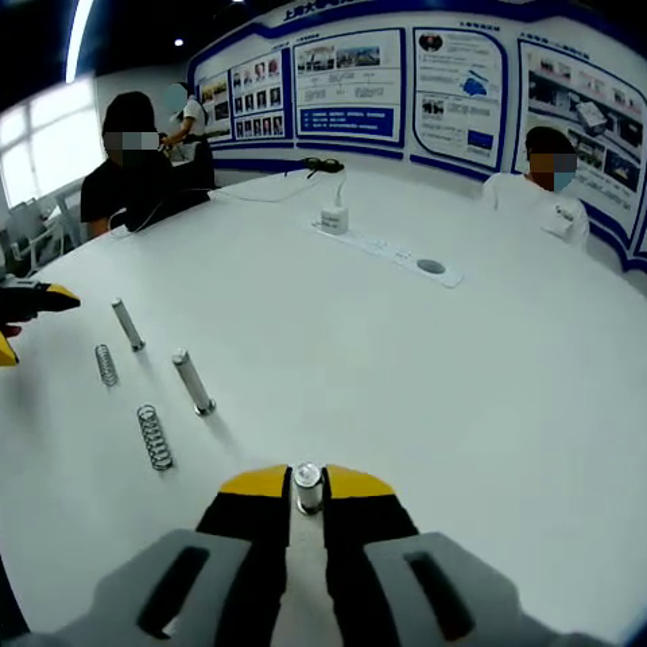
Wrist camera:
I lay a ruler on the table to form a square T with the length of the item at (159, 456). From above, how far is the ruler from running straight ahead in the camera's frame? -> Around 53°
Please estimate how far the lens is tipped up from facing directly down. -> Around 50°
